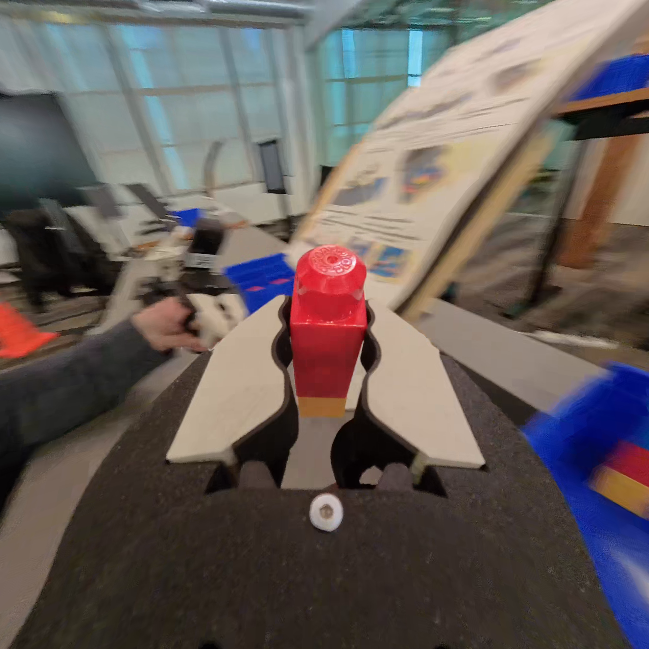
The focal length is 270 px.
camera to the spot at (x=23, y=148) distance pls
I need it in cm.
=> 260.2 centimeters.
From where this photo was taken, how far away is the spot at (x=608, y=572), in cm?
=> 21.7 centimeters.
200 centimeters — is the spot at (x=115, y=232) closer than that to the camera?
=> No.
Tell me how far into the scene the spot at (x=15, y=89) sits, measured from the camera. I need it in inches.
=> 125.9 inches.
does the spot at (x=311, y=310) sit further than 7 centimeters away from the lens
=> Yes.
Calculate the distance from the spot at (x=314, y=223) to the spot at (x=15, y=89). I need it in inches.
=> 205.3 inches.
